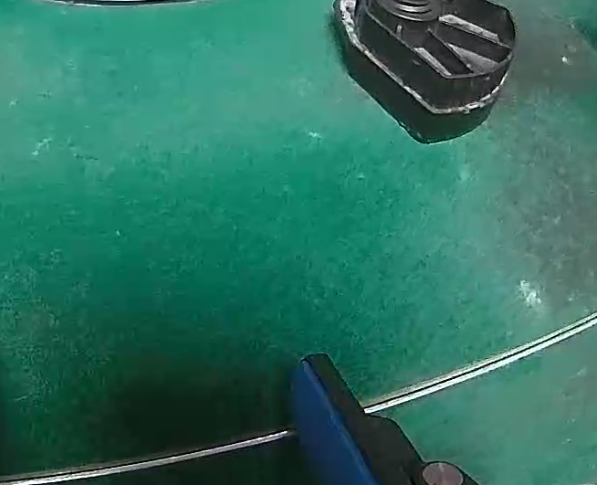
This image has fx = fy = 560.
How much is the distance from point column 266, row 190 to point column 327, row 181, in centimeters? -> 1.9
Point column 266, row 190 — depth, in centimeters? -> 15.9
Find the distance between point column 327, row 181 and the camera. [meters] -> 0.164
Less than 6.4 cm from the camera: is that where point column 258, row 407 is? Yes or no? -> No.
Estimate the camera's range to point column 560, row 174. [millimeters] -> 184
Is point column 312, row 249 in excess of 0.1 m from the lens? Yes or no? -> Yes.
